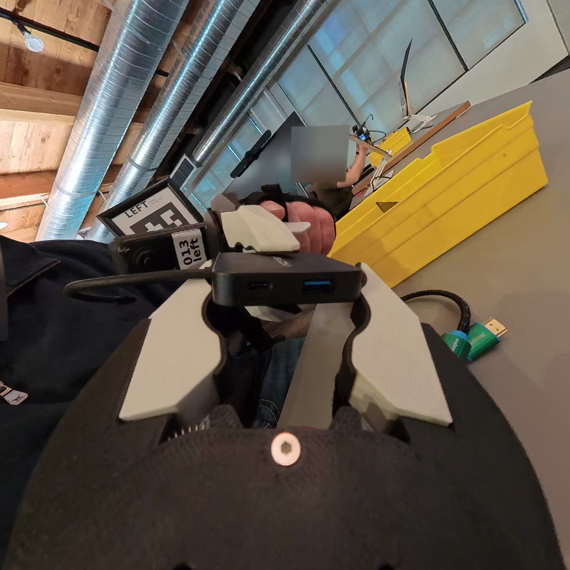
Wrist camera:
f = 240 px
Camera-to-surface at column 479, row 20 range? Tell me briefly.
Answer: Looks like 3.39 m.
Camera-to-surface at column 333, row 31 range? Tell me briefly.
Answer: Looks like 3.84 m.
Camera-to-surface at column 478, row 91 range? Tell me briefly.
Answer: Looks like 3.67 m.
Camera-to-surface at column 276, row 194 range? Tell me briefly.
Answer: Looks like 0.21 m.
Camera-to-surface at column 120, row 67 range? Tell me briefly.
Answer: Looks like 2.22 m.
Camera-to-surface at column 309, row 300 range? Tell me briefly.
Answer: Looks like 0.10 m.
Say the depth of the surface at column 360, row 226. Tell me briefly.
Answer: Roughly 0.51 m from the viewpoint.
